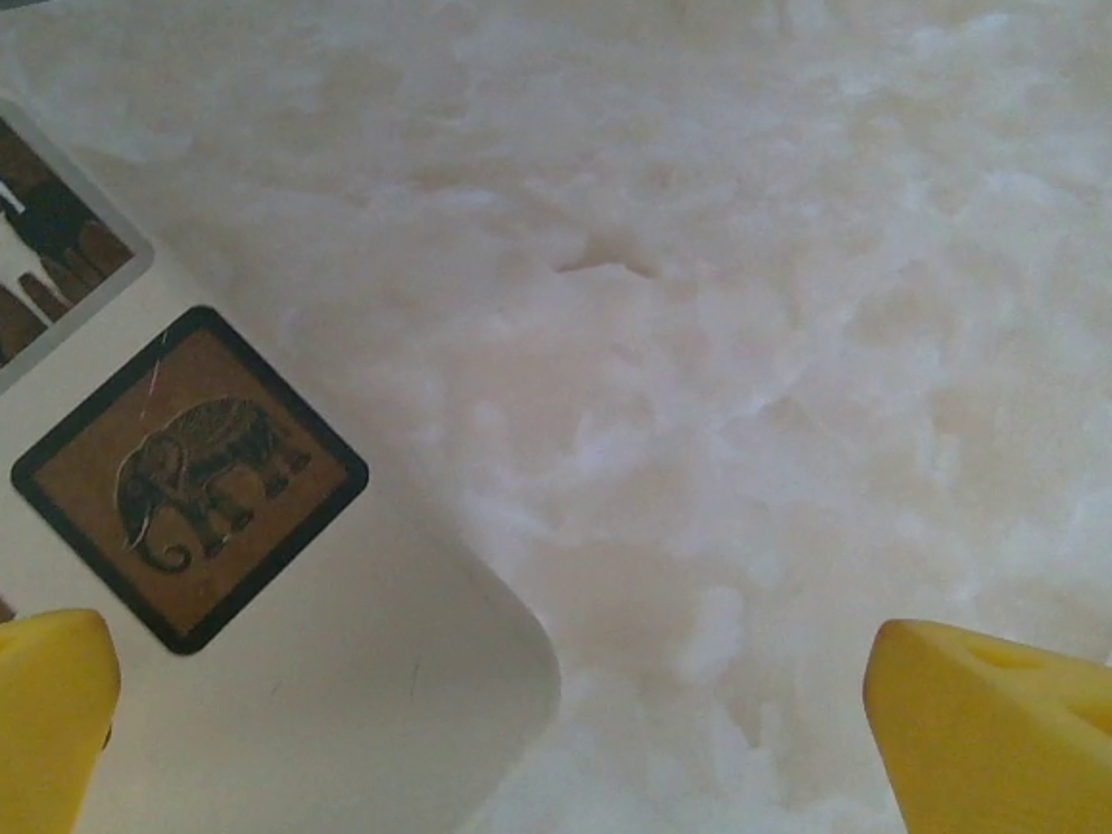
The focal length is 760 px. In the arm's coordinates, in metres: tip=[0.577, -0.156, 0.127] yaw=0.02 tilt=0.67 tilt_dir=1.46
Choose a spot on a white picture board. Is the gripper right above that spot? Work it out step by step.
White picture board: pixel (344, 662)
Spot straight below the gripper: (477, 634)
Offset right in the image ≈ -0.020 m
Offset up in the image ≈ -0.004 m
Image right, in the arm's axes = (cos(yaw), sin(yaw)) = (cos(0.02), sin(0.02)) = (1.000, 0.020)
Image up, in the arm's axes = (-sin(yaw), cos(yaw)) = (-0.020, 1.000)
Move = offset right × image right + offset up × image up = -0.020 × (1.000, 0.020) + (-0.004) × (-0.020, 1.000) = (-0.020, -0.004) m
New position = tip + move = (0.577, -0.156) + (-0.020, -0.004) = (0.557, -0.160) m
Distance to move = √((-0.020)² + (-0.004)²) = 0.02040 m
Lined up (within 0.02 m)? 0.02040 ≥ 0.02, so no
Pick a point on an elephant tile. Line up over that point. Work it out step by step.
Elephant tile: pixel (191, 473)
Spot straight below the gripper: (477, 634)
Offset right in the image ≈ -0.044 m
Offset up in the image ≈ 0.023 m
Image right, in the arm's axes = (cos(yaw), sin(yaw)) = (cos(0.02), sin(0.02)) = (1.000, 0.020)
Image up, in the arm's axes = (-sin(yaw), cos(yaw)) = (-0.020, 1.000)
Move = offset right × image right + offset up × image up = -0.044 × (1.000, 0.020) + 0.023 × (-0.020, 1.000) = (-0.044, 0.022) m
New position = tip + move = (0.577, -0.156) + (-0.044, 0.022) = (0.533, -0.134) m
Distance to move = √((-0.044)² + 0.022²) = 0.049 m
Lined up before the move (within 0.02 m)? 0.049 ≥ 0.02, so no
